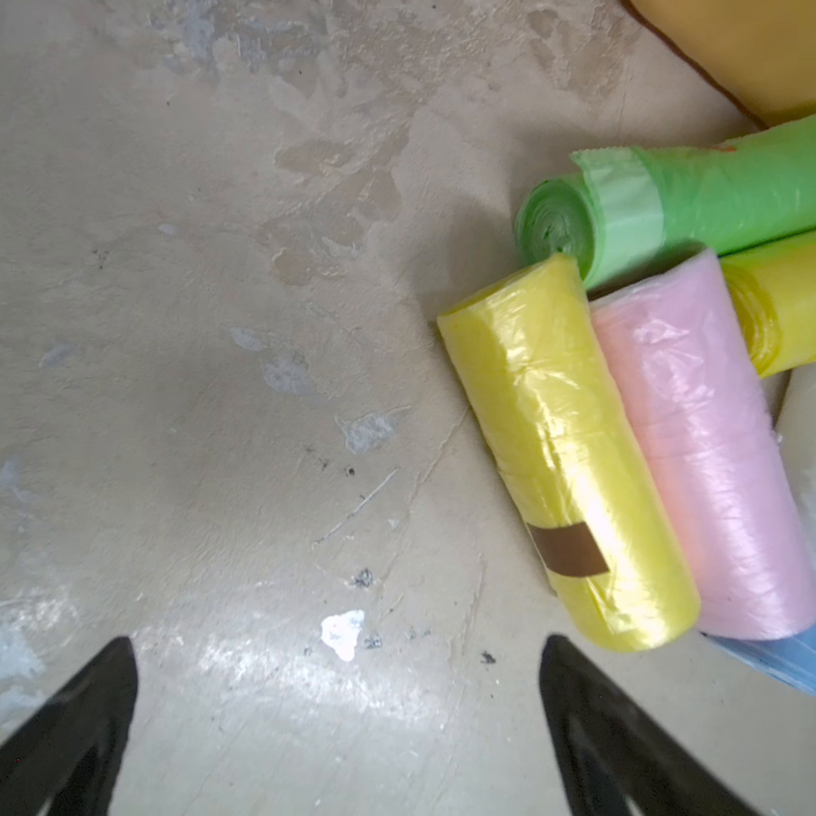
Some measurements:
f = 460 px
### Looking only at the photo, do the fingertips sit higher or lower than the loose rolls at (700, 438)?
lower

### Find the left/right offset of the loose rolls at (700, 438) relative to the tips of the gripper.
right 0.124 m

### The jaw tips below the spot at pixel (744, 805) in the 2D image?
no

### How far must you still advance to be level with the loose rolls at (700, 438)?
about 0.071 m

